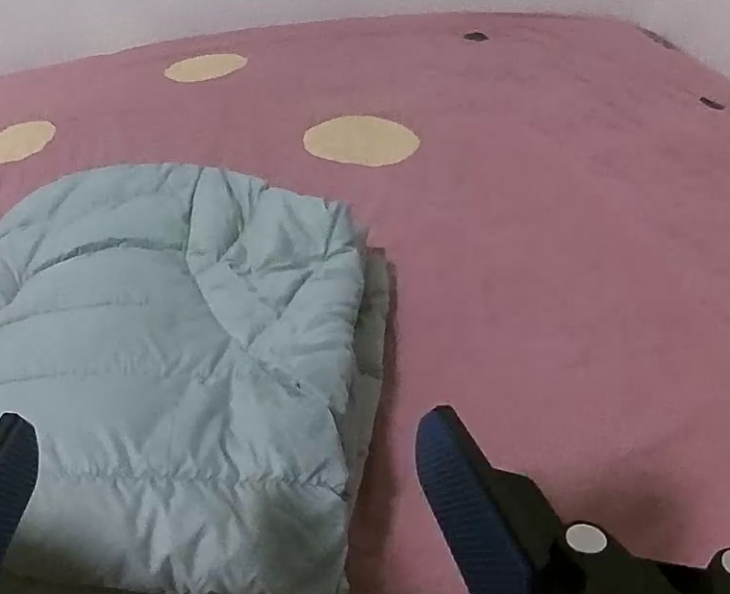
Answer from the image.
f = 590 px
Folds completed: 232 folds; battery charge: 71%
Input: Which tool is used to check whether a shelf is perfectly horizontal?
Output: A spirit level
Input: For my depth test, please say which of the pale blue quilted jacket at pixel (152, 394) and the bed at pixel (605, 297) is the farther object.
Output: the bed
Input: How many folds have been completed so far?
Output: 232 folds have been completed.
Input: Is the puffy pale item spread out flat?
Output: No, it's folded up.
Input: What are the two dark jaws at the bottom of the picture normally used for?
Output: They are used to grip and pick things up.
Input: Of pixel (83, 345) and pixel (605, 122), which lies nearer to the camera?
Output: pixel (83, 345)
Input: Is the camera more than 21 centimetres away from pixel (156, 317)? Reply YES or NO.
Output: YES
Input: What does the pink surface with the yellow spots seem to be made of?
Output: It seems to be made of soft fabric.
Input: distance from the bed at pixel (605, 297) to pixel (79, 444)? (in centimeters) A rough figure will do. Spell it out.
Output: thirty-three centimetres
